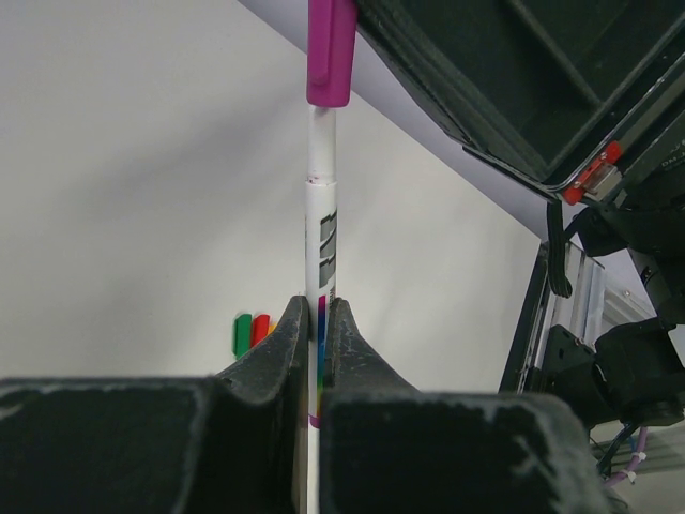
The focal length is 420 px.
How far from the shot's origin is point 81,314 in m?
0.322

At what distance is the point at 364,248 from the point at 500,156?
0.355 meters

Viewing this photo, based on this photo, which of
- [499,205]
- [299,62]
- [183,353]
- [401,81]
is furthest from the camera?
[499,205]

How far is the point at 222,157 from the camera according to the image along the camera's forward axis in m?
0.465

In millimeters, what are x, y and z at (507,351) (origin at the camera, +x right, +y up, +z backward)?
(195, -108, -489)

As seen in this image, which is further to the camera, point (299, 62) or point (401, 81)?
point (299, 62)

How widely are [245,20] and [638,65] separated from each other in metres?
0.647

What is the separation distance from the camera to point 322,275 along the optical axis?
0.453 ft

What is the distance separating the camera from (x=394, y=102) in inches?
26.22

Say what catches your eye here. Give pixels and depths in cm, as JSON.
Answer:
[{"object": "pen", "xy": [320, 230], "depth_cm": 13.2}, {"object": "magenta cap", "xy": [331, 48], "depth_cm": 9.6}]

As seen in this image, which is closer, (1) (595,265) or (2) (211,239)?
(2) (211,239)

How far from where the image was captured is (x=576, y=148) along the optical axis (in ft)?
0.374

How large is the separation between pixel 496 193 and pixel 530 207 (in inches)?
2.25

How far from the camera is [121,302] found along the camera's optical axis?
1.112ft

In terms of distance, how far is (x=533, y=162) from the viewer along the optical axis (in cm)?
11.4

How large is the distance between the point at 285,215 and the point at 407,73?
1.152 ft

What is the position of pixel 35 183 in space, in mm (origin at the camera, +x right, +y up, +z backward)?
(-267, 67, -363)

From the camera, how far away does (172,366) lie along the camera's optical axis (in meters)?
0.329
